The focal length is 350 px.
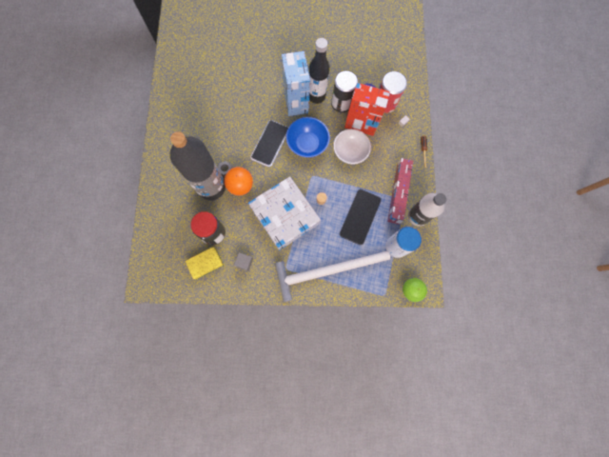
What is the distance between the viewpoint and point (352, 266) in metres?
1.000

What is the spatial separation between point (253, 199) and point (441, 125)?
127.0cm

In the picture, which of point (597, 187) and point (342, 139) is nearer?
point (342, 139)

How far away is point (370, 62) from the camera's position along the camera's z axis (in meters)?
1.176

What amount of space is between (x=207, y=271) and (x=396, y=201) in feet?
1.869

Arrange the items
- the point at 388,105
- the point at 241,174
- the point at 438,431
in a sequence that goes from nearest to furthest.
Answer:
the point at 241,174
the point at 388,105
the point at 438,431

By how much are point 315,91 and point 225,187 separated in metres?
0.398

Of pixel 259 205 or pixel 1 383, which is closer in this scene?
pixel 259 205

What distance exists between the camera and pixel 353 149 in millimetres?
1101

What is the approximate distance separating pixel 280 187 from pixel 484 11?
183.4cm

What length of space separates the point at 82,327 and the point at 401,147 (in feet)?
5.053

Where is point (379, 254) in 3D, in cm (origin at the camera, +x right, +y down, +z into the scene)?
(21.3, 7.4, 100.9)

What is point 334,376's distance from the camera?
1.557 m

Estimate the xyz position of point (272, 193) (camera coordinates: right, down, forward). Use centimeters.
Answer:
(-9.2, -10.0, 102.1)

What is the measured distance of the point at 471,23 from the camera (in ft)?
6.512

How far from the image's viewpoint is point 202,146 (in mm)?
833

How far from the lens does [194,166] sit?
0.826 meters

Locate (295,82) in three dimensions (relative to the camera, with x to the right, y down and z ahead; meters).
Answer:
(-0.025, -0.398, 0.965)

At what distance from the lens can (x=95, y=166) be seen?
174.8cm

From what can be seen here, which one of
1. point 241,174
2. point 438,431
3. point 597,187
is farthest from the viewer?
point 597,187

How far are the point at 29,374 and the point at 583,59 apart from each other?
316.6 cm

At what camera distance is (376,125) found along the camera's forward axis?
3.454 ft
